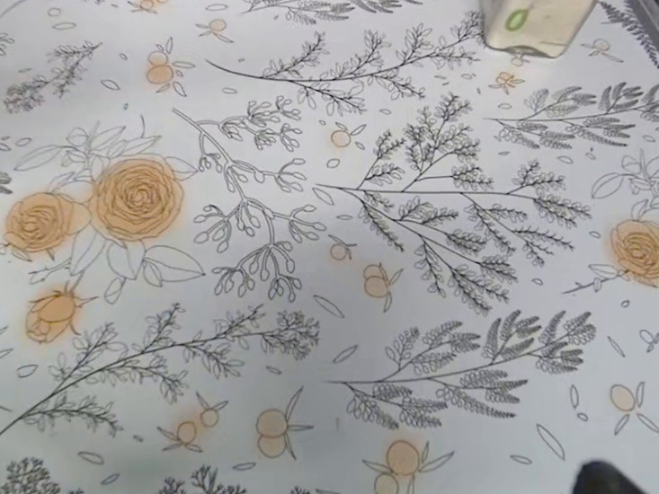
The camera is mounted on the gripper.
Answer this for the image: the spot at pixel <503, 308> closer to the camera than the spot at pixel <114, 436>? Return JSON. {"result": false}
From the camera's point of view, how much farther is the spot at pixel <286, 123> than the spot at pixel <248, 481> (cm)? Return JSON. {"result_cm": 6.4}
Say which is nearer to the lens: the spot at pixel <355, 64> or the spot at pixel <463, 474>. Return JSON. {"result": "spot at pixel <463, 474>"}
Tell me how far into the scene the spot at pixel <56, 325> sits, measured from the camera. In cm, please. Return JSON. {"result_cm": 22.7}
